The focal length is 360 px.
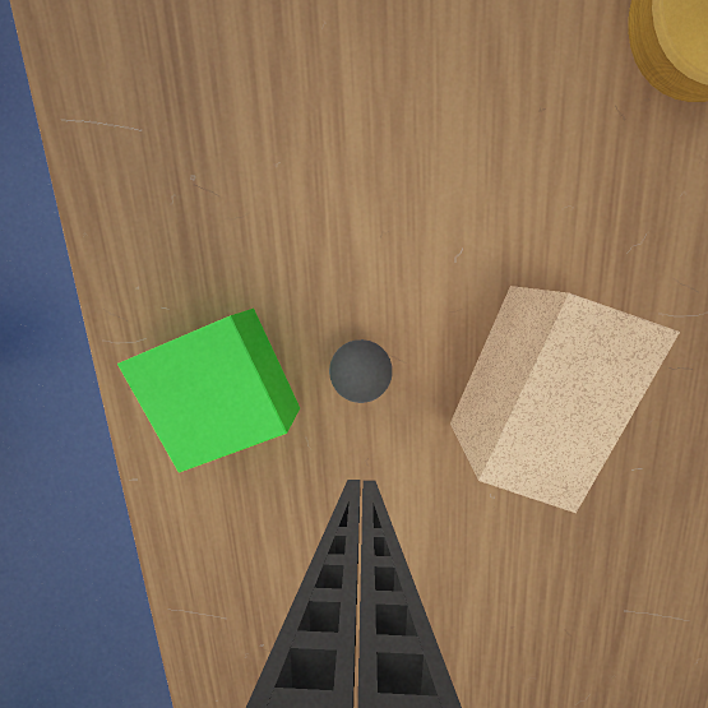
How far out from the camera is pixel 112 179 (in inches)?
8.89

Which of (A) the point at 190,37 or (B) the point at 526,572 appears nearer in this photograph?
(A) the point at 190,37

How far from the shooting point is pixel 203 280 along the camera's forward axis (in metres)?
0.24

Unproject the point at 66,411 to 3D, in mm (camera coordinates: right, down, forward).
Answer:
(-893, 180, 1111)

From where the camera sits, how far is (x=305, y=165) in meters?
0.22

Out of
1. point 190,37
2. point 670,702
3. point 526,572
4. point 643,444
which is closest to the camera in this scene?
point 190,37

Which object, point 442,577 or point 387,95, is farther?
point 442,577

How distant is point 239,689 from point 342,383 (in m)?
0.32

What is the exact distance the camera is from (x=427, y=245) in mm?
225

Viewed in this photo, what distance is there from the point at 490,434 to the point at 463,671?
256 mm

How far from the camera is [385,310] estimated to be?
236 millimetres

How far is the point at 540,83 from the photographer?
0.20 m

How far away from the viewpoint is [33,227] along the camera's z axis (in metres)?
0.99

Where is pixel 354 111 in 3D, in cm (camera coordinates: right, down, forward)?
(0.0, -14.2, 21.0)

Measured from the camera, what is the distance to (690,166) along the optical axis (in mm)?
208

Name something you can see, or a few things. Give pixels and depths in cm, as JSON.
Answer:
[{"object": "ball", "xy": [360, 371], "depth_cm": 20.5}, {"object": "box", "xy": [555, 393], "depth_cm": 16.9}]

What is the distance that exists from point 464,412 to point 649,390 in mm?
127

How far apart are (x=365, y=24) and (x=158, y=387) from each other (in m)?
0.24
